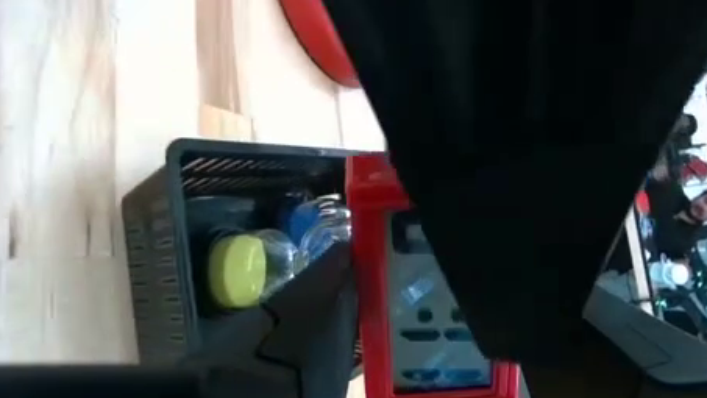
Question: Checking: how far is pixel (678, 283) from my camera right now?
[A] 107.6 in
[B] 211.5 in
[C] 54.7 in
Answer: A

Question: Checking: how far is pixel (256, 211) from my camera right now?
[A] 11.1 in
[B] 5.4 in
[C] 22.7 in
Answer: A

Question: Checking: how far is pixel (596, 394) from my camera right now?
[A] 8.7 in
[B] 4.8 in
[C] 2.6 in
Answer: C

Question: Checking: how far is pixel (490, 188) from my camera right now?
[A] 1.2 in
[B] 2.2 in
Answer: B

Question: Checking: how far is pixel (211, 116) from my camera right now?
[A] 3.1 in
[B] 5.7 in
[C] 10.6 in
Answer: C

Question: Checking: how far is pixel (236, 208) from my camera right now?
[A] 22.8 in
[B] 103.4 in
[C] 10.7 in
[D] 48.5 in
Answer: C

